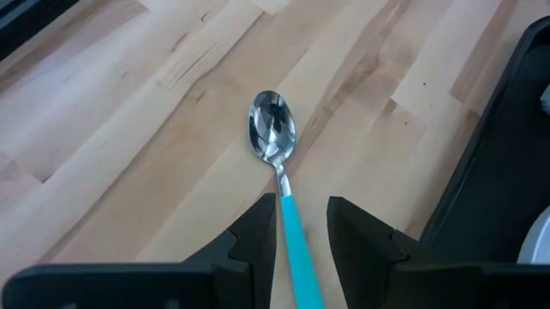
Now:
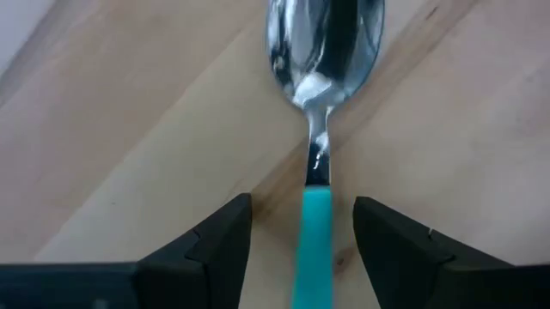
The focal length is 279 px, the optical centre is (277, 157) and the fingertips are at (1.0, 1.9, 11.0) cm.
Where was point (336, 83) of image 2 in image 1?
[281, 149]
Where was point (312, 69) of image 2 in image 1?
[269, 142]
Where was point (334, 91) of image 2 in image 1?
[282, 152]
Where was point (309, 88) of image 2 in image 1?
[270, 151]
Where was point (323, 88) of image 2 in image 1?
[276, 151]
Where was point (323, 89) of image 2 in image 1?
[276, 151]
